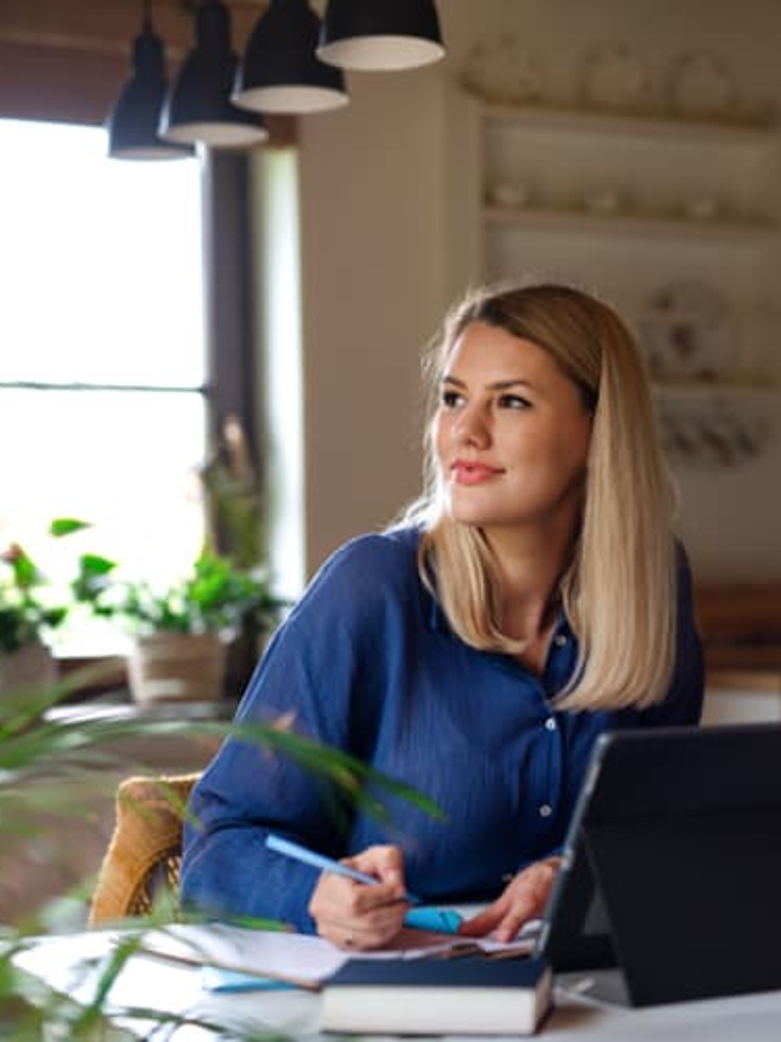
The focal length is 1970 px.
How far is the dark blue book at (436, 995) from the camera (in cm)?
146.0
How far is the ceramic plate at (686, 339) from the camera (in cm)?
482.4
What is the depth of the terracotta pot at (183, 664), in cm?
414.5
